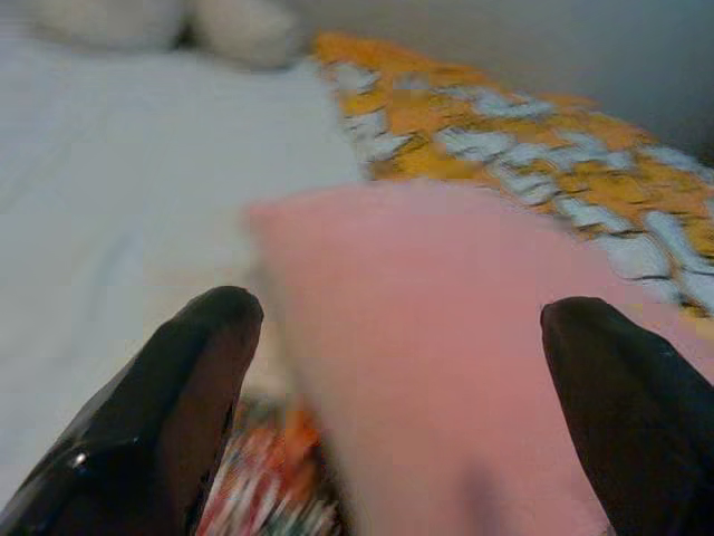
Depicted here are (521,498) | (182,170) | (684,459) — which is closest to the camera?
(684,459)

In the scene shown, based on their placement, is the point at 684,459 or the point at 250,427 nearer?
the point at 684,459

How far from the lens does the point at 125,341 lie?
1.074 ft

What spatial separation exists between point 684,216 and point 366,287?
0.650 metres

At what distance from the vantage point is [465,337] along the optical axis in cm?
21.2

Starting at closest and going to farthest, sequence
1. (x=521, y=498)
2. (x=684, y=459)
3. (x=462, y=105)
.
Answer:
(x=684, y=459) → (x=521, y=498) → (x=462, y=105)

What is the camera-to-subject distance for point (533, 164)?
2.359 feet

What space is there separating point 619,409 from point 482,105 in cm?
93.8

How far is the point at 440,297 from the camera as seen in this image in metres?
0.234

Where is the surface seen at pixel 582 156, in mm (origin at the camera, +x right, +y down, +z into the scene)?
(398, -203, 804)

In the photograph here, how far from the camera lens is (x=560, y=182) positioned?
67.9cm

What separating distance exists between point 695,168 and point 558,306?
102.0 centimetres

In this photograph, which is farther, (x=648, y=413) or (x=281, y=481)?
(x=281, y=481)

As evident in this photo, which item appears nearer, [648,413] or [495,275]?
[648,413]

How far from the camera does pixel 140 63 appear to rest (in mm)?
795

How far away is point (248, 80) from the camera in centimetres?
80.2

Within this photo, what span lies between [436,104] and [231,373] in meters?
0.863

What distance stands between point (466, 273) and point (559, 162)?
1.989 feet

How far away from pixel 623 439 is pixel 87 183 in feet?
1.740

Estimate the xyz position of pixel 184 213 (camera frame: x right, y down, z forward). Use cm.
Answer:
(-17.8, -5.8, 46.3)

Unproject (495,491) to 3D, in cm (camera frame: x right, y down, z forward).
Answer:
(5.0, 8.0, 16.5)

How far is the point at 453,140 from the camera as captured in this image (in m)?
0.734

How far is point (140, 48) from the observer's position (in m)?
0.820
